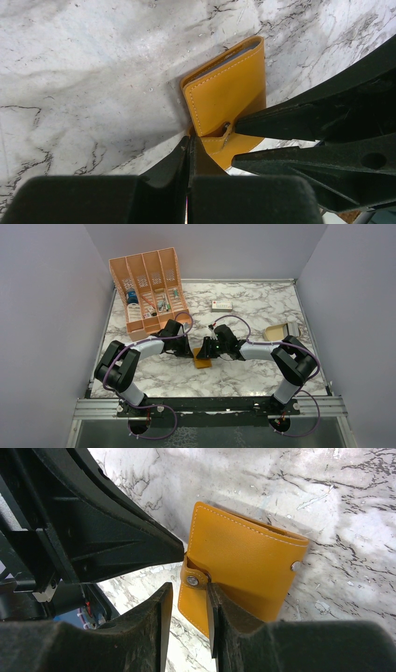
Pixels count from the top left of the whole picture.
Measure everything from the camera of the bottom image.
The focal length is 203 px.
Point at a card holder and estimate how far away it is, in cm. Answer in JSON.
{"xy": [242, 564], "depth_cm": 12.8}
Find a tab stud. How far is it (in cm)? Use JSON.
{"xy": [192, 581], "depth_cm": 15.7}
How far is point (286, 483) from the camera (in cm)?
11.7
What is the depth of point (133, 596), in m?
0.28
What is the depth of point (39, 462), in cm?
9.6
